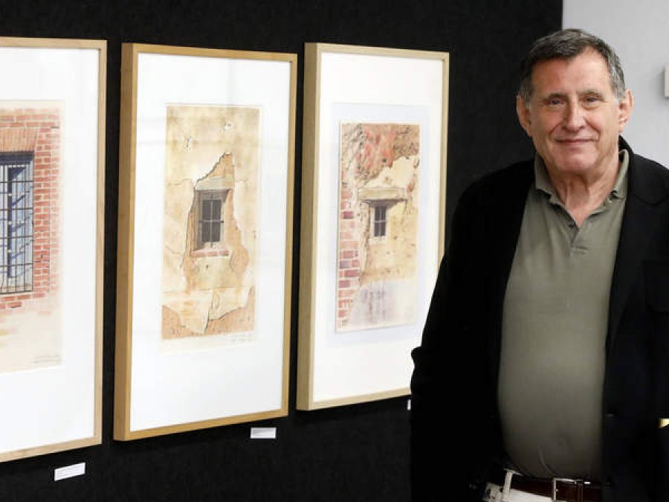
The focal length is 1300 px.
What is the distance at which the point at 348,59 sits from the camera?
403cm

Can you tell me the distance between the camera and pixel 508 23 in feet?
15.2

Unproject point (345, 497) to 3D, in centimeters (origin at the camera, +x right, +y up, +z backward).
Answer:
(4, -81, -428)

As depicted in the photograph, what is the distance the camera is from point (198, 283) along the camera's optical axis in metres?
3.71

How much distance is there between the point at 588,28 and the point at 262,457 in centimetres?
206

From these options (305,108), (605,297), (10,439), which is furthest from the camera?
(305,108)

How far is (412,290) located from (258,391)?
2.28 ft

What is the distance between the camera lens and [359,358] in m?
4.19

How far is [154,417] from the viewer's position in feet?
12.0

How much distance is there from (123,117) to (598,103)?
4.45 ft

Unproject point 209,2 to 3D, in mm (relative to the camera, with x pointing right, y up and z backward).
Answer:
(-357, 712, -3720)

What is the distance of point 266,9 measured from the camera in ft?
12.7

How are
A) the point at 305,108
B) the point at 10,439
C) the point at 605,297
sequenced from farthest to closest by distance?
the point at 305,108 → the point at 10,439 → the point at 605,297

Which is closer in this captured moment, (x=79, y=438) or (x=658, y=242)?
(x=658, y=242)

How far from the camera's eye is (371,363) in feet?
13.8

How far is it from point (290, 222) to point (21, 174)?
93cm

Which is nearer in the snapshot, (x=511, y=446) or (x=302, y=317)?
(x=511, y=446)

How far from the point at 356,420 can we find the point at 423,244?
0.62 metres

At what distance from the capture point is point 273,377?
395 cm

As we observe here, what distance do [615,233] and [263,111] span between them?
1.37 metres

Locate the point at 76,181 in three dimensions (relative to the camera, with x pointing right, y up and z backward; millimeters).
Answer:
(-679, 182, -3412)

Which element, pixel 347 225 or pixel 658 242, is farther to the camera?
pixel 347 225

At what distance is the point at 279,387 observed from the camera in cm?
397
